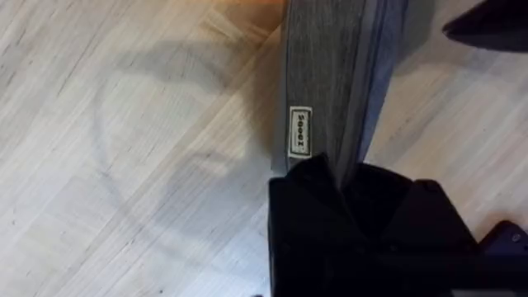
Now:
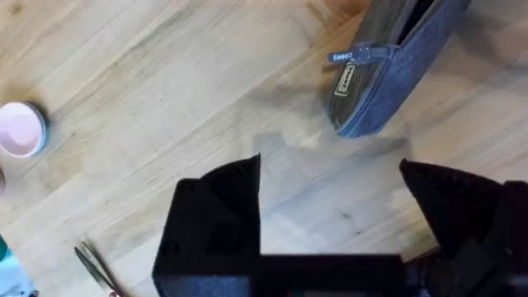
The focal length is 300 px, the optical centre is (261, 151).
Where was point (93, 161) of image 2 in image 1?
out of view
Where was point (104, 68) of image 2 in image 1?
out of view
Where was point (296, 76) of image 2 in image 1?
[217, 132]
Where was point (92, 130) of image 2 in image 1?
out of view
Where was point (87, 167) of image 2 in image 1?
out of view
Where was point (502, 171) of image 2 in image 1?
[488, 178]
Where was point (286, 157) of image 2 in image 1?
[236, 243]
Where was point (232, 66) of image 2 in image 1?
[114, 142]
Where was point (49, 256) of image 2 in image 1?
out of view
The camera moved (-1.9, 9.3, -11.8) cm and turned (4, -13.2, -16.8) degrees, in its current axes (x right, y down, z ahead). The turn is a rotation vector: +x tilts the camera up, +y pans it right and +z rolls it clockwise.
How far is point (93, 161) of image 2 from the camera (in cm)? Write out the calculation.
In image 1: out of view, so can't triangulate
Estimated depth: about 43.3 cm
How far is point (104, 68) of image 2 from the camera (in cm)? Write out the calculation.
In image 1: out of view, so can't triangulate
Estimated depth: about 41.3 cm
